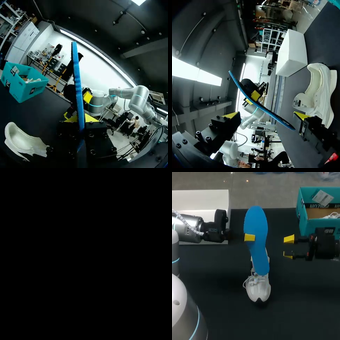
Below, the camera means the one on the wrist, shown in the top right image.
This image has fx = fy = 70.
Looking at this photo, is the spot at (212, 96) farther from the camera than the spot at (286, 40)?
yes
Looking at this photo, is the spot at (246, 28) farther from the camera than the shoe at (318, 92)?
yes
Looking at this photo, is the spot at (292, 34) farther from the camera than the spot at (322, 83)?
yes
